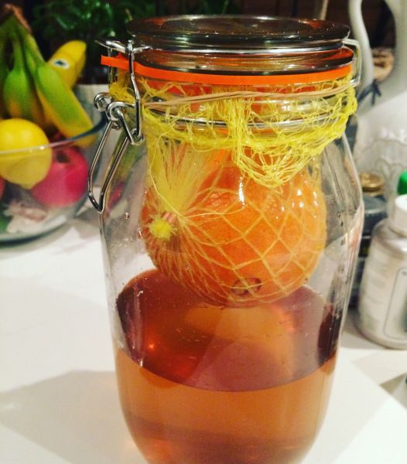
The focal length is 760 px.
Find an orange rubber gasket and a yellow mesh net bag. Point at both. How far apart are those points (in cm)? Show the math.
Orange rubber gasket: pixel (226, 78), depth ≈ 31.3 cm
Yellow mesh net bag: pixel (237, 183), depth ≈ 34.5 cm
Difference across the image ≈ 4.2 cm
Depth difference = 34.5 - 31.3 = 3.2 cm
Distance = sqrt(difference across the image^2 + depth difference^2) = sqrt(4.2^2 + 3.2^2) = 5.3 cm
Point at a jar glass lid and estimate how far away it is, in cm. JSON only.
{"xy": [236, 33], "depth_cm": 32.8}
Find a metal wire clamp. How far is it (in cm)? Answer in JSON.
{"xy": [117, 122], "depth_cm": 36.2}
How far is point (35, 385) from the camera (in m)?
0.45
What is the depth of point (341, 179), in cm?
40.0
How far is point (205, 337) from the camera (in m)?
0.38
